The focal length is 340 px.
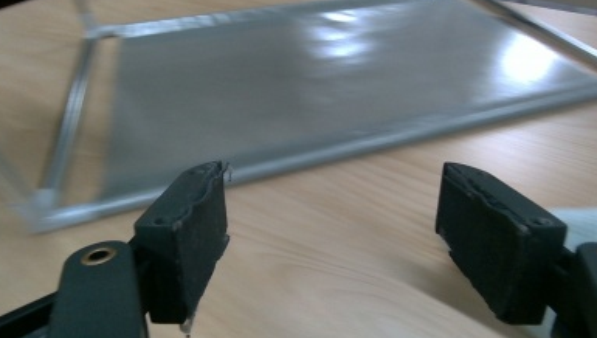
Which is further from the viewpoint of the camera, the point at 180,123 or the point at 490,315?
the point at 180,123

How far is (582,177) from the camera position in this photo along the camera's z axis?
0.724 feet

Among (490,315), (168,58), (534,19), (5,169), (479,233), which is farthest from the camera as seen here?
(534,19)

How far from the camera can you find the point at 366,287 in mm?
172

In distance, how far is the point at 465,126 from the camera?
0.259 m

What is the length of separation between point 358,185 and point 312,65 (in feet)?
0.504

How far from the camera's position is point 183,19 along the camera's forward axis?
0.401 meters

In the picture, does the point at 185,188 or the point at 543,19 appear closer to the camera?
the point at 185,188

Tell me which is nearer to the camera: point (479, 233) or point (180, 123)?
point (479, 233)

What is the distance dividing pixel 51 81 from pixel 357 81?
280mm

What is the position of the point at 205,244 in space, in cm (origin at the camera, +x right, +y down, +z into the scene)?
(-2.2, 1.8, 8.0)

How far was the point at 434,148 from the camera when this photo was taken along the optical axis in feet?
0.793

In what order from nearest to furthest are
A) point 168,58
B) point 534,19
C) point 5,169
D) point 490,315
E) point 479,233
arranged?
point 479,233 → point 490,315 → point 5,169 → point 168,58 → point 534,19

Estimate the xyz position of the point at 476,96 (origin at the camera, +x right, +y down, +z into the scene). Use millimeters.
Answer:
(154, -62, 286)

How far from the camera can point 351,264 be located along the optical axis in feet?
0.594

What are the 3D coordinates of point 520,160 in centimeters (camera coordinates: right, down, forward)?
(15.6, -0.6, 23.3)

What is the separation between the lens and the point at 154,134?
257 millimetres

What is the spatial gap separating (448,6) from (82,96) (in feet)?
1.406

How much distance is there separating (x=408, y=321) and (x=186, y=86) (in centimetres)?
25.5

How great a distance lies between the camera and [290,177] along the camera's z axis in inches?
8.83

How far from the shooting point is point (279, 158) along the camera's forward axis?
0.236m

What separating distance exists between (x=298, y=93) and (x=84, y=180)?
0.173m

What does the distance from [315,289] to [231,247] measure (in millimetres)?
52
